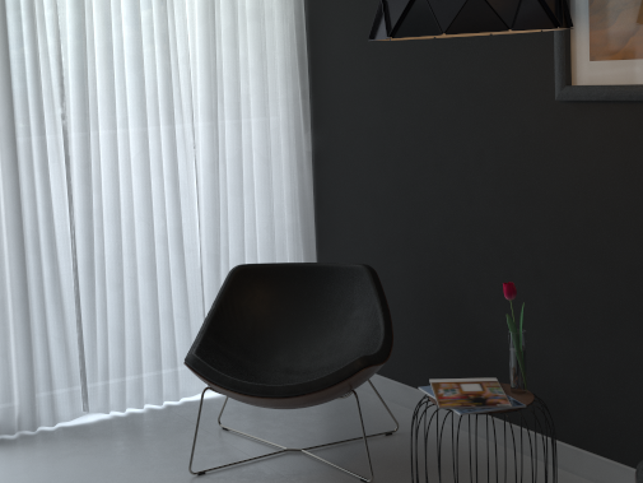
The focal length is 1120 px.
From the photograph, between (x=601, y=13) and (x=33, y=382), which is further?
(x=33, y=382)

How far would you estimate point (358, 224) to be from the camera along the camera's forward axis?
5130mm

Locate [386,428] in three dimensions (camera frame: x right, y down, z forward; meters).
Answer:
(0.26, 0.77, 4.71)

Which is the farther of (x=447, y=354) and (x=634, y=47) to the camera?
(x=447, y=354)

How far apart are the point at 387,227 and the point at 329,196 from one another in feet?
1.52

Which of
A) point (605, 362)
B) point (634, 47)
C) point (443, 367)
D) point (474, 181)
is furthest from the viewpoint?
point (443, 367)

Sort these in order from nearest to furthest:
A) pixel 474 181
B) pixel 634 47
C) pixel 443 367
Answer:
1. pixel 634 47
2. pixel 474 181
3. pixel 443 367

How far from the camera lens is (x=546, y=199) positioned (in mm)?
4116

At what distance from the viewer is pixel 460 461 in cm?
431

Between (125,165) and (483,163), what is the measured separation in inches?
60.9

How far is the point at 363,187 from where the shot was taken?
5061 millimetres

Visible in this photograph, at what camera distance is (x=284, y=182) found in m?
5.34

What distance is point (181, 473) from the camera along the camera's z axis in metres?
4.25

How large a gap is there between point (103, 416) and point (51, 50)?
1.63 m

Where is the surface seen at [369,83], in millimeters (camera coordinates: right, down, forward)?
(208, -687, 4925)

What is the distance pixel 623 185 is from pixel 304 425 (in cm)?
172

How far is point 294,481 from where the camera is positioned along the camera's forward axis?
415cm

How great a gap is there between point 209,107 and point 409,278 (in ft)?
3.84

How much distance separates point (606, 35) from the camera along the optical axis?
12.4ft

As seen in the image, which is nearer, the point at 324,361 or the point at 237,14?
the point at 324,361

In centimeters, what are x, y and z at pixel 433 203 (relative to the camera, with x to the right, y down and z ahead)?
(45, -16, 466)

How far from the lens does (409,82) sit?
4.69 metres

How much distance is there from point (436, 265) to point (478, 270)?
26 cm
